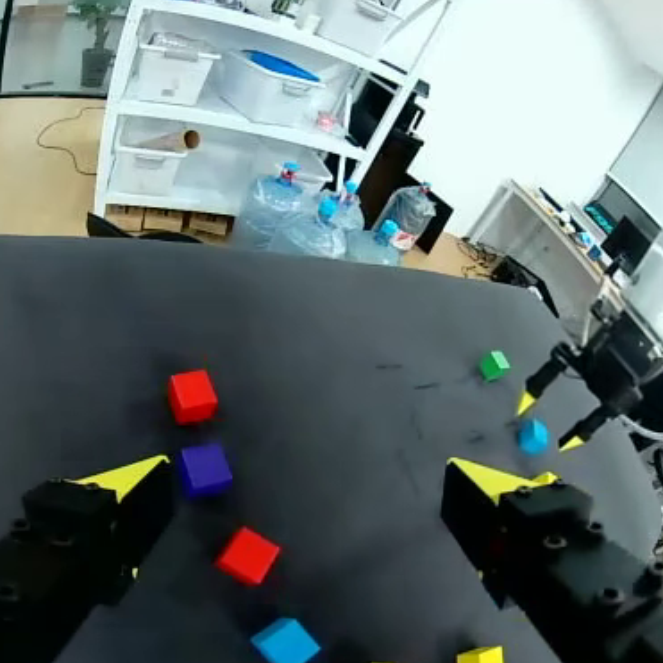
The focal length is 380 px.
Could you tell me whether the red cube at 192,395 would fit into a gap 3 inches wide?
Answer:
yes
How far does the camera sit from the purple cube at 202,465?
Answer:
9.4 inches
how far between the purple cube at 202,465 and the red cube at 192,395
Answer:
2.2 inches
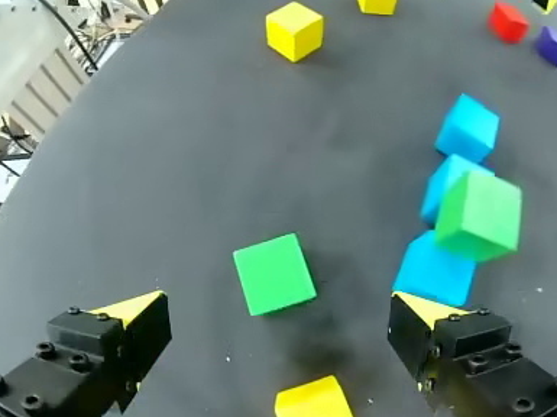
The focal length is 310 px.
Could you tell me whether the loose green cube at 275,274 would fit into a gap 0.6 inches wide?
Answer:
no
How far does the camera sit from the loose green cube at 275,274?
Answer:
5.0 inches
